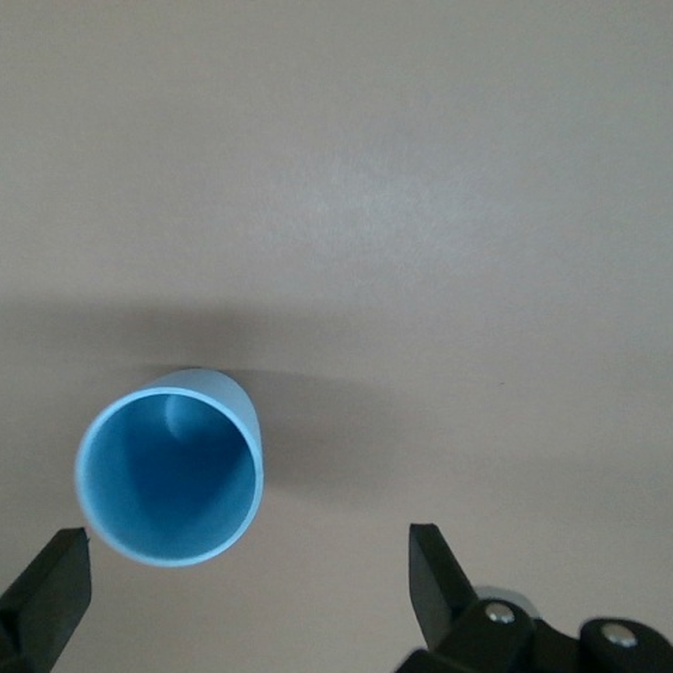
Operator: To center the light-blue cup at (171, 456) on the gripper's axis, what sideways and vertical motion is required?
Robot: It's 5.4 cm to the left and 2.7 cm down in the gripper's frame.
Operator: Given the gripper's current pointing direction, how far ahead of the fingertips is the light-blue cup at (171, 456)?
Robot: Still 15.3 cm.
